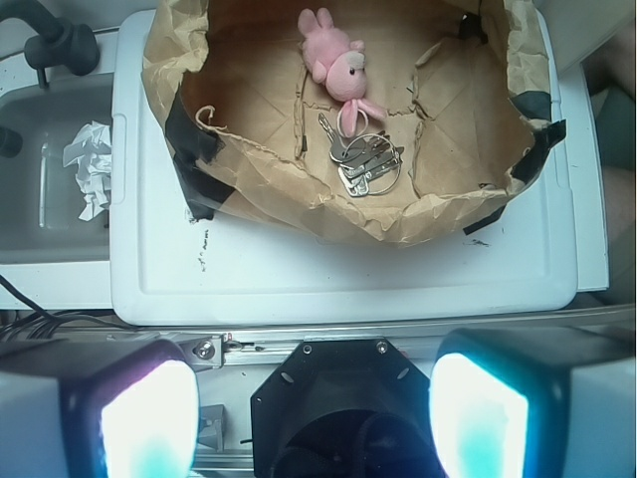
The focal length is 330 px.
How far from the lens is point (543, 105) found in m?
0.178

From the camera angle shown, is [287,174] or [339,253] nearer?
[287,174]

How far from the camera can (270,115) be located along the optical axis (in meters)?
0.294

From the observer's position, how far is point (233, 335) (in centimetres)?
28.5

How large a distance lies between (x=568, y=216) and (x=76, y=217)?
48.4 cm

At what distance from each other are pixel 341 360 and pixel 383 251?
0.326ft

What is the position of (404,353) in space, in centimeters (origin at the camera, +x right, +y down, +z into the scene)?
(8.7, 9.3, 27.7)

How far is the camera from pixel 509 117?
0.883 feet

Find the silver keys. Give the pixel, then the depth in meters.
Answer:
[363,159], 0.292 meters

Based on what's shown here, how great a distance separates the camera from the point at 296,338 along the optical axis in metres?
0.284

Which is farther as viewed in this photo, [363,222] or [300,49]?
[300,49]

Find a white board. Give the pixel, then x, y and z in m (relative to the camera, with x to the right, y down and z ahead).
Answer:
(338, 269), at (0.031, 0.022, 0.287)

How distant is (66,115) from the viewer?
0.332 m

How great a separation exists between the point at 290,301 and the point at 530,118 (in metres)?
0.215

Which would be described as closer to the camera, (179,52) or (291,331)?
(179,52)

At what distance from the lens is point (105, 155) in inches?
12.81

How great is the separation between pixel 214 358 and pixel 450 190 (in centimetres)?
25.5

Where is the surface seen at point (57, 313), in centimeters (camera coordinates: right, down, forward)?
(-24.5, 6.9, 31.2)

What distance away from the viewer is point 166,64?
18.1 centimetres
